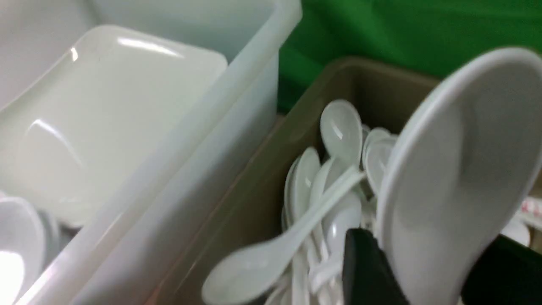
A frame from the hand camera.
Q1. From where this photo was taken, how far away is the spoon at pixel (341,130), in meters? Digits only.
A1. 0.327

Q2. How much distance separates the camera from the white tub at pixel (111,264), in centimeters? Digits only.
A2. 25.7

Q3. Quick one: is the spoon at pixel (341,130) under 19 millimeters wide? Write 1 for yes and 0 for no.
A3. 0

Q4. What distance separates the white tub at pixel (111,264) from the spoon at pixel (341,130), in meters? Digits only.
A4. 0.202

